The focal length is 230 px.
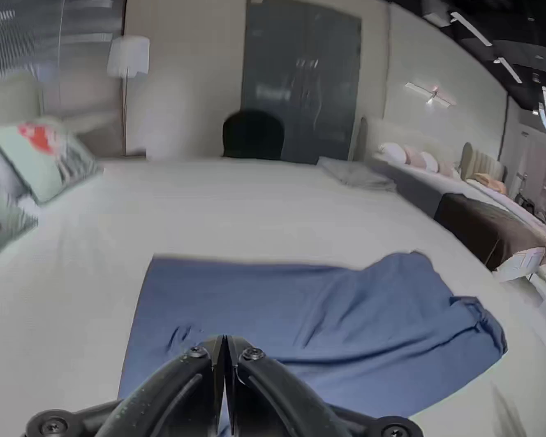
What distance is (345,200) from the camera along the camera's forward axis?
33.08 inches

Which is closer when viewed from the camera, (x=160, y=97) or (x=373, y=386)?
(x=373, y=386)

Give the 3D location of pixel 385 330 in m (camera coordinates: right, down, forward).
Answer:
(0.184, 0.167, 0.315)

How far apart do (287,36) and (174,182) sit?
2465 mm

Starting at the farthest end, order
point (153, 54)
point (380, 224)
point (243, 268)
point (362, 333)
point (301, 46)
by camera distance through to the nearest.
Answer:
point (301, 46)
point (153, 54)
point (380, 224)
point (243, 268)
point (362, 333)

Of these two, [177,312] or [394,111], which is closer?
[177,312]

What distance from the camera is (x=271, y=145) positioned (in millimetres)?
1770

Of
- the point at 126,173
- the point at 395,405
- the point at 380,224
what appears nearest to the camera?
the point at 395,405

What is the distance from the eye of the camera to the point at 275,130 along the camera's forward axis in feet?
5.849

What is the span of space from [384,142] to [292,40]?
162.3cm

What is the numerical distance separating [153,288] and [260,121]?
1700 mm

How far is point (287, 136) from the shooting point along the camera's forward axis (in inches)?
107.14

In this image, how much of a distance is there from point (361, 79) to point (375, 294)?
303.3 centimetres

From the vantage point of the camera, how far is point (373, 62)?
246.2 centimetres

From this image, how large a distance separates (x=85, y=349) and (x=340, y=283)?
40.7 centimetres

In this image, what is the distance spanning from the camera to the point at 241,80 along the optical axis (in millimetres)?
2307

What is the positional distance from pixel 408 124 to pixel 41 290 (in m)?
3.844

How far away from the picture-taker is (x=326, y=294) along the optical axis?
36.7cm

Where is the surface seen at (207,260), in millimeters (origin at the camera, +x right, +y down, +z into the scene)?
(-120, 76, 411)

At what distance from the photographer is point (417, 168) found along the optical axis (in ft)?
7.771

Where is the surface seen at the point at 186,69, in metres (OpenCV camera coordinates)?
(-0.855, -1.640, 2.093)

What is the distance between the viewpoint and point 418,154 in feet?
8.342

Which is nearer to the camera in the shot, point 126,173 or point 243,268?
point 243,268
